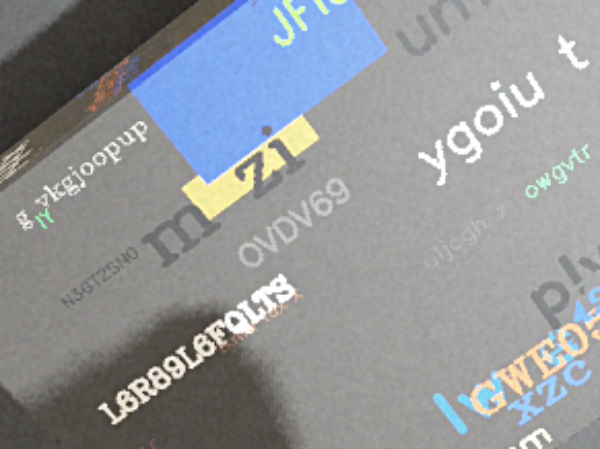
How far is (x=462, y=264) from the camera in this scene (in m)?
0.16

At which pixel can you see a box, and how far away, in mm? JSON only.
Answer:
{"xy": [440, 182], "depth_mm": 157}

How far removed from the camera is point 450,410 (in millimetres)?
168

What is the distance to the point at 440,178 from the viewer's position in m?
0.16

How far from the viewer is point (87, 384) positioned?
6.35 inches

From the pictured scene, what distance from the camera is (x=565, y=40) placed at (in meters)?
0.15

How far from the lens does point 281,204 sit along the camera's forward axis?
156 millimetres

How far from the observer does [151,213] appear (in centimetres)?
15.5

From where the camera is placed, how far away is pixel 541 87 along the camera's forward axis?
15.5 cm
